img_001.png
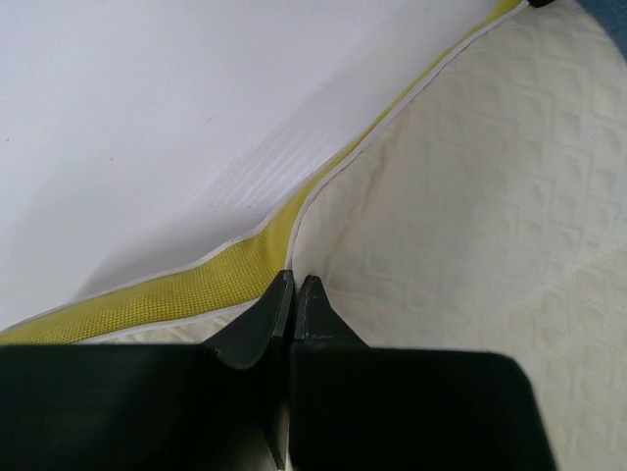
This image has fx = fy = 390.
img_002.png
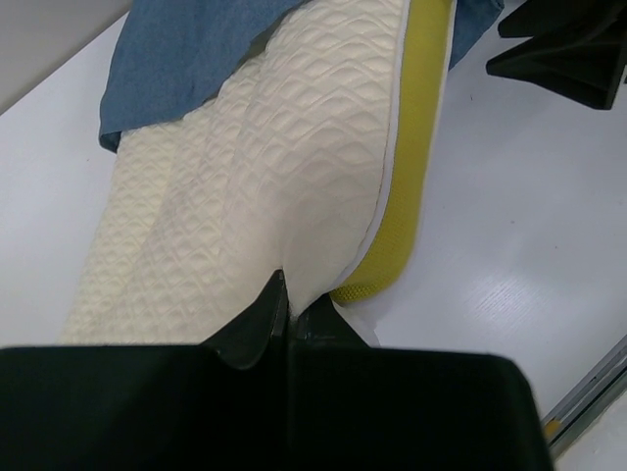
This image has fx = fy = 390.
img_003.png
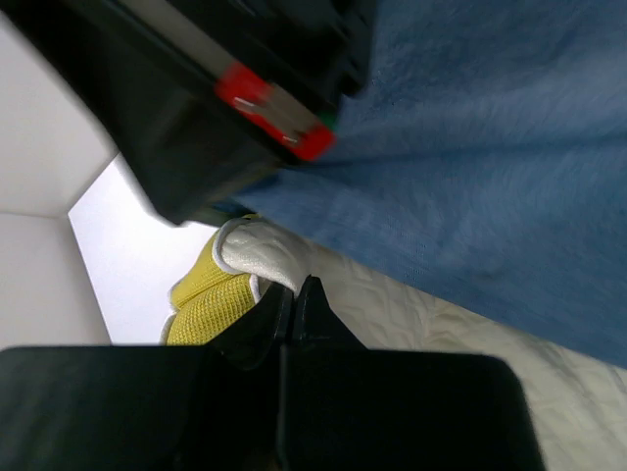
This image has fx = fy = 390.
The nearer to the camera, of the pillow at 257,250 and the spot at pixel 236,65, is the spot at pixel 236,65.
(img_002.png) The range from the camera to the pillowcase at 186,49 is 15.1 inches.
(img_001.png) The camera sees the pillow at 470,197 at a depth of 7.7 inches.
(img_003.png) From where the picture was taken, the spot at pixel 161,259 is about 20.4 inches away.
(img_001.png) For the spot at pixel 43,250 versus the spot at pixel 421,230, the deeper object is the spot at pixel 43,250.
